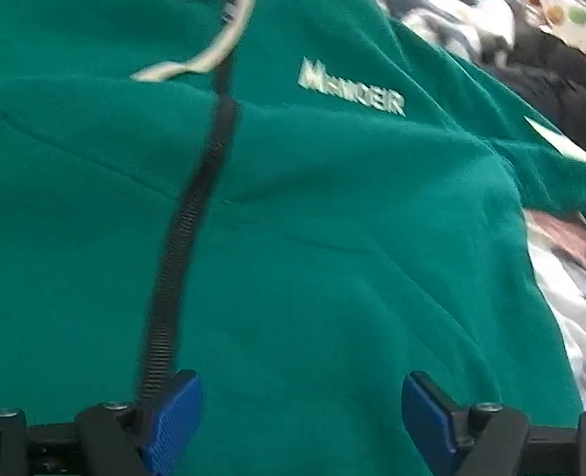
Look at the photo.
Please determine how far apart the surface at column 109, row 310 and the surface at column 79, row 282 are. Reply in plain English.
The distance from the surface at column 109, row 310 to the surface at column 79, row 282 is 1.9 cm.
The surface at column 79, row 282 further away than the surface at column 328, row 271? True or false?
false
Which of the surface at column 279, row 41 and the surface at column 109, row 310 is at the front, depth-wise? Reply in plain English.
Of the surface at column 279, row 41 and the surface at column 109, row 310, the lower depth value goes to the surface at column 109, row 310.
